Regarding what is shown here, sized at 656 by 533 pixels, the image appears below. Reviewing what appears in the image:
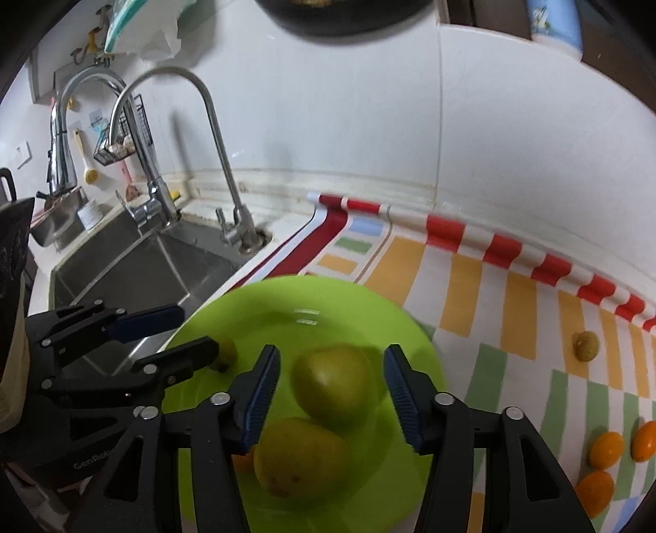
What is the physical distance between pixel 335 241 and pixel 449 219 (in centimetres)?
13.4

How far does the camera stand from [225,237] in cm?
29.6

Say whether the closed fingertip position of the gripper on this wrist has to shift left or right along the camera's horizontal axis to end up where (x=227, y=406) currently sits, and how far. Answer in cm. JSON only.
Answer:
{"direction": "left", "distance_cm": 3.4}

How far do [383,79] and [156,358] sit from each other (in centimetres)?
29.7

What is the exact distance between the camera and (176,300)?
0.942ft

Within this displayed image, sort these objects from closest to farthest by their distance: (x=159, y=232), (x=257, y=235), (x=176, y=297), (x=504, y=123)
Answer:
(x=504, y=123), (x=176, y=297), (x=257, y=235), (x=159, y=232)

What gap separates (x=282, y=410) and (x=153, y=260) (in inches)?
15.16

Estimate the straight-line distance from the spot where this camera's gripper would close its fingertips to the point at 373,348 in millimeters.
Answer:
57

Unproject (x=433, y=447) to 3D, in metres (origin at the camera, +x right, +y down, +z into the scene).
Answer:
(0.031, 0.051, 0.061)

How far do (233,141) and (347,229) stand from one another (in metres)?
0.25

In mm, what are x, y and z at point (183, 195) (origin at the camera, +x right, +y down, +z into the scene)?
(-358, -209, 511)

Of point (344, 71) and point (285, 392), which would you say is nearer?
point (285, 392)

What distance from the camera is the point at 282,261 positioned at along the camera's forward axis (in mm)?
282

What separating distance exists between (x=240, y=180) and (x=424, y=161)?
30.0 cm

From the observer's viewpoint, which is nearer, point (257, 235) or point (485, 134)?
point (485, 134)

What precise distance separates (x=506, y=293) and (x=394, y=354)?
0.19m

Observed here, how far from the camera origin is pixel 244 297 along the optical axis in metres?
0.22

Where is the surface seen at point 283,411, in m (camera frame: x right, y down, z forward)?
(-0.033, 0.089, 0.155)

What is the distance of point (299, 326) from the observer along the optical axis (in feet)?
0.67

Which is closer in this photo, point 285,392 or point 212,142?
point 285,392

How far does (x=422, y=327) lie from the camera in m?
0.20

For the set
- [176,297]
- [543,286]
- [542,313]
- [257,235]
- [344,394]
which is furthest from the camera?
[257,235]

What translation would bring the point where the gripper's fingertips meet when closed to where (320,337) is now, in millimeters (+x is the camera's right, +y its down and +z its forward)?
(-10, 7, 67)

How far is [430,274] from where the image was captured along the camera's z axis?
0.24m

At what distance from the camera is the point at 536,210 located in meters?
0.19

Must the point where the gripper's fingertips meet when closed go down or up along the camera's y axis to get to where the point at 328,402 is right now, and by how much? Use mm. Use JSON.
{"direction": "down", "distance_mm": 26}

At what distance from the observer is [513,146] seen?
0.17 metres
